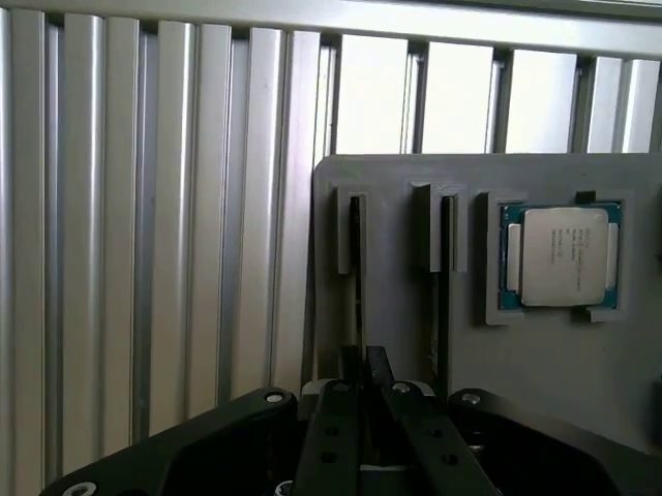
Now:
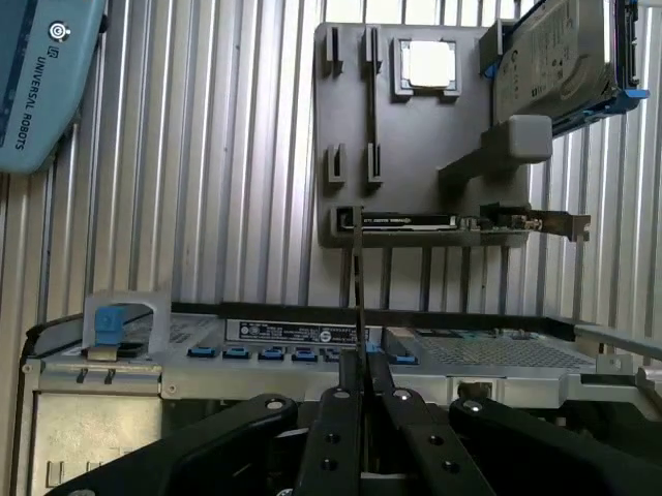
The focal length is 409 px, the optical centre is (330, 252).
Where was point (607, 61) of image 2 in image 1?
out of view
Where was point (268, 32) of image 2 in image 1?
[213, 181]
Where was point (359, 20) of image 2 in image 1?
[405, 148]
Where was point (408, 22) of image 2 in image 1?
[510, 147]
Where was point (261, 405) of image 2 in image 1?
on the gripper
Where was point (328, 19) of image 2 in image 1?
[340, 147]
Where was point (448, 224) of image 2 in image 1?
out of view
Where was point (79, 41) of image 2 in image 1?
out of view
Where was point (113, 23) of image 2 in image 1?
out of view
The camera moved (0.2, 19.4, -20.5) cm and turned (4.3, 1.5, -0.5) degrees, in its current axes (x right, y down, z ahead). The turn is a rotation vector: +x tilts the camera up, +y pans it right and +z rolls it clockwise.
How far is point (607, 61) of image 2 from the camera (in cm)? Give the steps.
Match in image 1: out of view, so can't triangulate
Estimated depth ≈ 25.3 cm
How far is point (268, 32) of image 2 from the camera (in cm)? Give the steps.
Match in image 1: (213, 181)
Lens distortion: small
With the camera's turn undone = (213, 181) rotated by (-4.3, -1.5, 0.5) degrees = (203, 211)
Parallax in y = 211 - 32 = 179 px
Pixels from centre = 211 - 252 = -41 px
Depth = (focal length * move down - pixels from centre * move ahead) / parallax = (409 * 19.4 - (-41) * (-20.5)) / 179 = (7934.6 - 840.5) / 179 = 7094.1 / 179 = 39.6 cm
